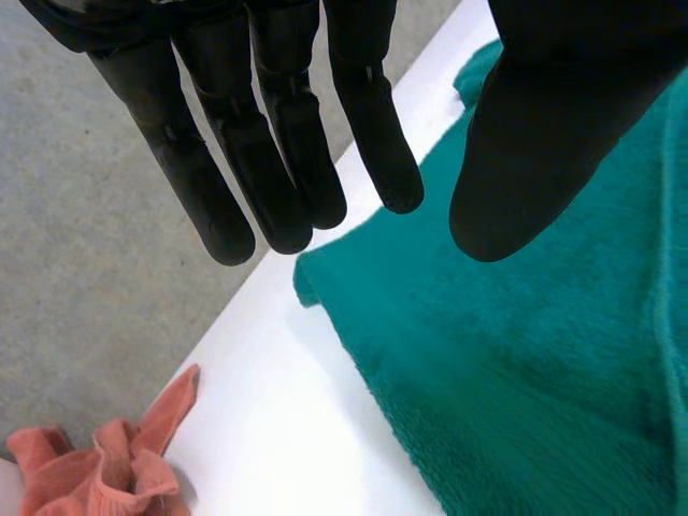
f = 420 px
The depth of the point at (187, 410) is 52.7 cm.
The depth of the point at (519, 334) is 23.9 cm.
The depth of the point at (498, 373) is 23.1 cm.
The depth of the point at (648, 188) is 24.5 cm.
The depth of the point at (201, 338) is 69.6 cm.
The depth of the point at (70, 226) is 59.8 cm.
